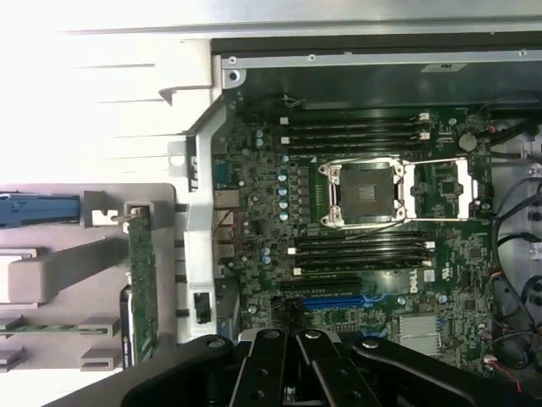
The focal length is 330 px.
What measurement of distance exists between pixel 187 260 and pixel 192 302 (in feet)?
0.09

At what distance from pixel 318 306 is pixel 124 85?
32.5 cm

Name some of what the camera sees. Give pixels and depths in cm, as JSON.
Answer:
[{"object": "gpu", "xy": [141, 280], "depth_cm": 31.3}, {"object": "motherboard", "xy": [255, 170], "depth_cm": 35.6}]

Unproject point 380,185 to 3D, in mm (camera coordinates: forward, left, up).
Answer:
(360, -119, 24)

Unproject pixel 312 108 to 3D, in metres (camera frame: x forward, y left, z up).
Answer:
(0.346, -0.044, 0.102)

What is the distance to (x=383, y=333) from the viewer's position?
361 mm

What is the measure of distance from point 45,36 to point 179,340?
372 millimetres

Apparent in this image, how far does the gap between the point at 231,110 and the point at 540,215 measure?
1.215 feet

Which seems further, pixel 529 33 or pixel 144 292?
pixel 144 292

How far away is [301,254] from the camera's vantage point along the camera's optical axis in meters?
0.35

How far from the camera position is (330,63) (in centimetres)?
21.1

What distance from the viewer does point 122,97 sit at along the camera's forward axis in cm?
37.0

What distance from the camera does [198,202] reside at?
0.732 ft

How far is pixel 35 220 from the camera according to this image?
26.8 centimetres

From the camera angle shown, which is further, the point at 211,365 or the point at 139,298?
the point at 139,298

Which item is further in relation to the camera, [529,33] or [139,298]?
[139,298]

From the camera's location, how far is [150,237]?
1.112 ft

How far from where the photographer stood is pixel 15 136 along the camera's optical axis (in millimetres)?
370
